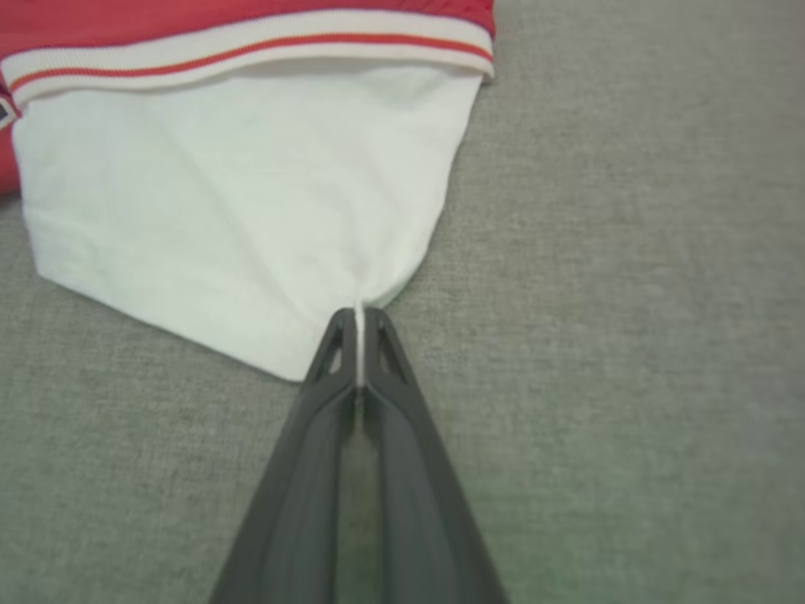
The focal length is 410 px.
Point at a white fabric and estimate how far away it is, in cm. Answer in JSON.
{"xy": [234, 195], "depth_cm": 11.9}
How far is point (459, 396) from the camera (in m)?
0.089
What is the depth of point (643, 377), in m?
0.088
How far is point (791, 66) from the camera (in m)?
0.136
